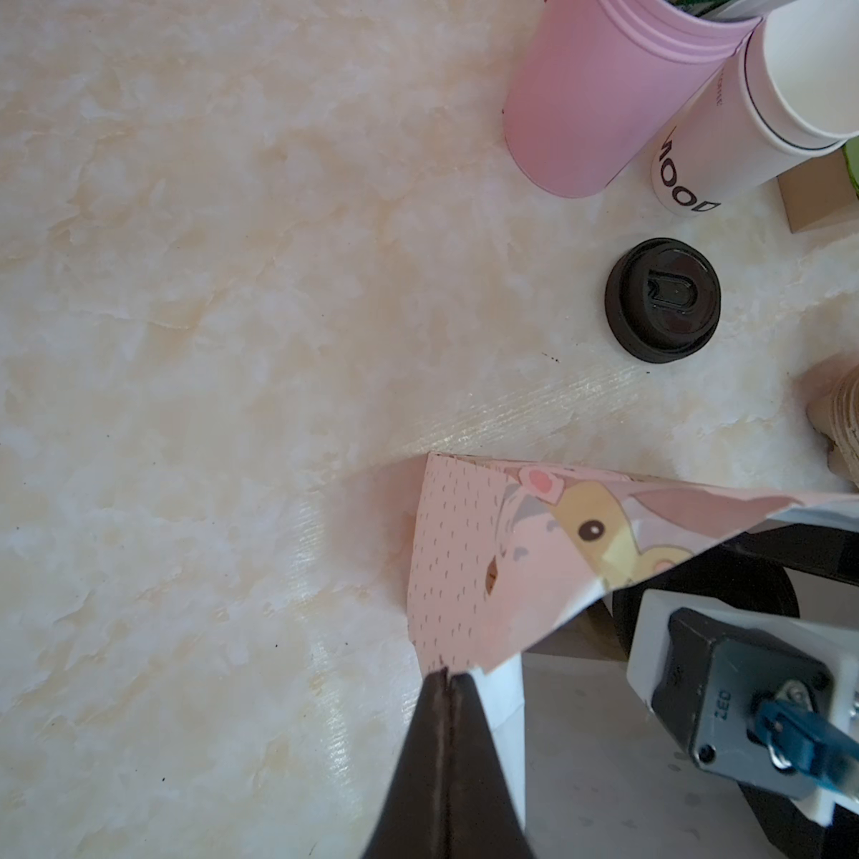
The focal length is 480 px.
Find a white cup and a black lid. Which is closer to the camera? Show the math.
White cup: pixel (799, 94), depth ≈ 27.2 cm
Black lid: pixel (661, 284), depth ≈ 36.1 cm
Comparison: 27.2 < 36.1
Answer: white cup
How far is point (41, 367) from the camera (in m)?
0.308
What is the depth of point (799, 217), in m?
0.404
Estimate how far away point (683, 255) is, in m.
0.365
